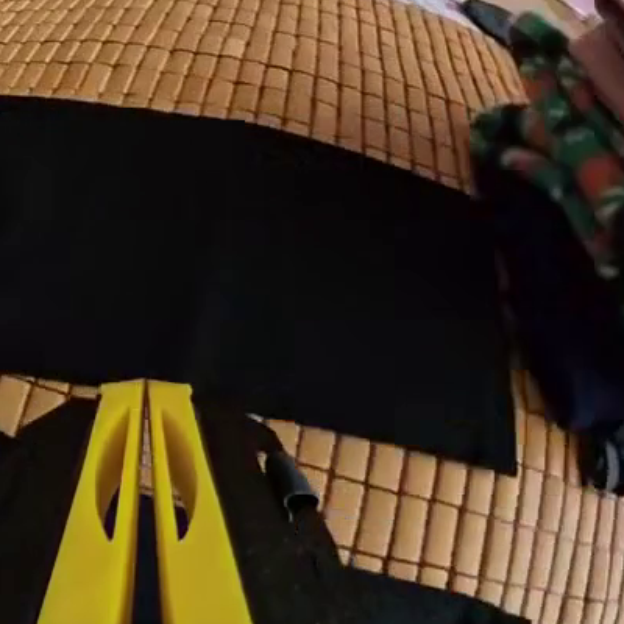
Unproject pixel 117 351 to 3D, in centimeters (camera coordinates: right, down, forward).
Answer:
(-11.5, 2.2, 24.2)

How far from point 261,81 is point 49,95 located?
0.651 feet

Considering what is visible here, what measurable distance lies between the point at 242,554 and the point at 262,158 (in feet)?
1.051

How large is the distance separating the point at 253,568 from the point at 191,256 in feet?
0.804

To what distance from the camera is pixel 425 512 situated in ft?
0.860

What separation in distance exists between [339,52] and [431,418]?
0.389 meters

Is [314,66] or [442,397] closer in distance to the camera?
[442,397]

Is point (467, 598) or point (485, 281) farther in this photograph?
point (485, 281)

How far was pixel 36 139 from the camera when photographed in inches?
11.72

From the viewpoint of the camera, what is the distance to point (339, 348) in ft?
0.941

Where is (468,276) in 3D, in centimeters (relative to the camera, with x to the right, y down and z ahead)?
(12.4, -2.9, 34.9)

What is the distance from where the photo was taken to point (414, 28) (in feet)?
1.742

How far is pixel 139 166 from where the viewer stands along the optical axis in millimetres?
308

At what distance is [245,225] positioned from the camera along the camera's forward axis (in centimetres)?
30.8

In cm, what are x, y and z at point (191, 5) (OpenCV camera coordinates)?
(-10.7, -36.3, 44.3)

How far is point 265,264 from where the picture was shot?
29.8cm

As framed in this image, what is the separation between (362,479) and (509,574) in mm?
133

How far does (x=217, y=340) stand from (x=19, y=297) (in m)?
0.134

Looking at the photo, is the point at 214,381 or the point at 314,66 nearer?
the point at 214,381

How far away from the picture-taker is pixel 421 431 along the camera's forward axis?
28.1 centimetres

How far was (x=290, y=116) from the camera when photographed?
37.8 centimetres
